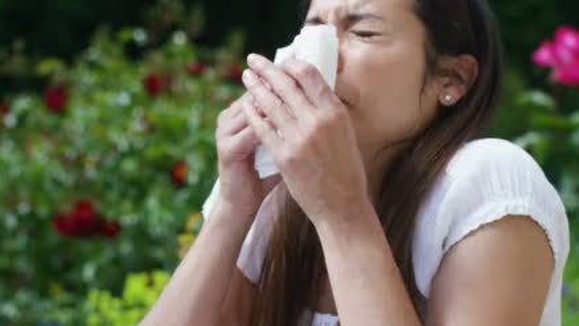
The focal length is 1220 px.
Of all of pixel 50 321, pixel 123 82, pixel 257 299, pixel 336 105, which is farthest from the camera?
pixel 123 82

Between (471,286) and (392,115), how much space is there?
0.87 ft

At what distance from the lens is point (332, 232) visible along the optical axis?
1393 mm

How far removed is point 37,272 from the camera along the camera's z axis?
3.87 meters

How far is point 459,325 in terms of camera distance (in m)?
1.37

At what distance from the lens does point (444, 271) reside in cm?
143

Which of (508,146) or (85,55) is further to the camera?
(85,55)

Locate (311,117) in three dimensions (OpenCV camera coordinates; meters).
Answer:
(0.02, -0.05, 1.38)

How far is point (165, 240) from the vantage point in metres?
3.56

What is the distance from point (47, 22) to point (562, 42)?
6.56 m

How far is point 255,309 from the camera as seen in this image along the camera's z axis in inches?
67.4

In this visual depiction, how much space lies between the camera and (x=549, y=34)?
10.4m

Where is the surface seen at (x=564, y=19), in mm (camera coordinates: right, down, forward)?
(2390, -1249, 10683)

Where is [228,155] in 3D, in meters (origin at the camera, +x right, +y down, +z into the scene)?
(-0.08, -0.01, 1.57)

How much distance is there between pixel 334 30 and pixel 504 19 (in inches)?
362

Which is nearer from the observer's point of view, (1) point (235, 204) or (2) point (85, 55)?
(1) point (235, 204)

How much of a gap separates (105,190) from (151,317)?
2227 mm

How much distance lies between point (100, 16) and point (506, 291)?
8913 mm

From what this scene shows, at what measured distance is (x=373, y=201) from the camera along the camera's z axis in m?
1.64

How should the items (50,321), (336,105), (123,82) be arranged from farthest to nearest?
1. (123,82)
2. (50,321)
3. (336,105)

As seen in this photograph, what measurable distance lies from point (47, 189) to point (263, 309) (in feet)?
7.74

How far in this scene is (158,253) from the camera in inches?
140

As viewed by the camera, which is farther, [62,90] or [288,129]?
[62,90]
